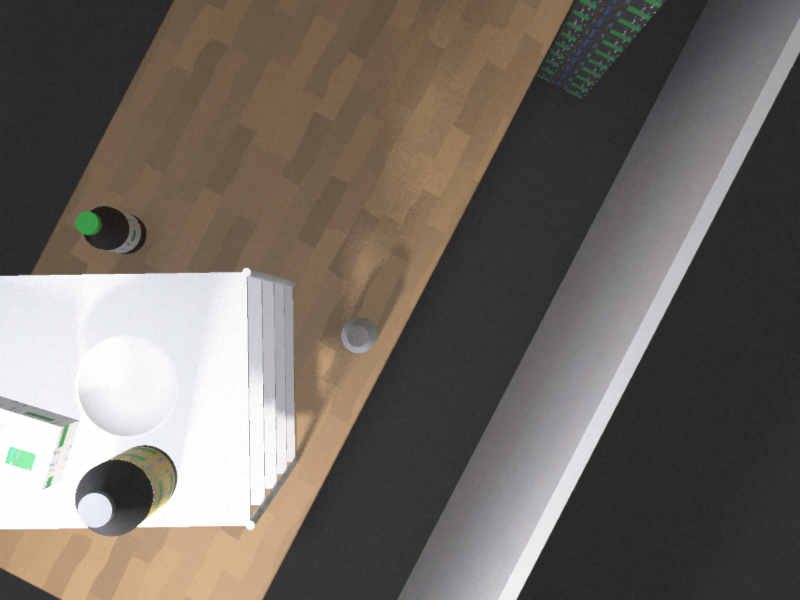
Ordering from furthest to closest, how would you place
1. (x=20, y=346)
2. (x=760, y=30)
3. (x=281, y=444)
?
(x=760, y=30)
(x=281, y=444)
(x=20, y=346)

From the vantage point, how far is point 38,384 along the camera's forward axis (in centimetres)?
128.2

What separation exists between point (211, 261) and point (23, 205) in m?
0.995

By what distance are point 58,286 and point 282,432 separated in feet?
1.599

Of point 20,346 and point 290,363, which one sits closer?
point 20,346

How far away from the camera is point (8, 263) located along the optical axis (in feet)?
8.713

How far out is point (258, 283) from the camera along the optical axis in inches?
55.79

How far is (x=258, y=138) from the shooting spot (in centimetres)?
183.2

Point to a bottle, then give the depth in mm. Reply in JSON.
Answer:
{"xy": [112, 230], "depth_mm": 1663}

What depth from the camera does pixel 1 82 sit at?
265.9 centimetres

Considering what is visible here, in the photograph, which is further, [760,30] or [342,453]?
[342,453]

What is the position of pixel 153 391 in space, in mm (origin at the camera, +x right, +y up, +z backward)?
(-256, -95, -1278)

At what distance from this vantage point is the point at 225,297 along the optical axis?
1.283 m

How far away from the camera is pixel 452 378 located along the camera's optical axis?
104.41 inches

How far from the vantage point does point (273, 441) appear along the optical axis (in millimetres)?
1550

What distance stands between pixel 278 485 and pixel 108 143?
0.615 meters

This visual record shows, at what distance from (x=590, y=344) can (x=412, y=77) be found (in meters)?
0.484

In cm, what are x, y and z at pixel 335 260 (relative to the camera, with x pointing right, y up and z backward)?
(-9.6, 5.9, -183.0)
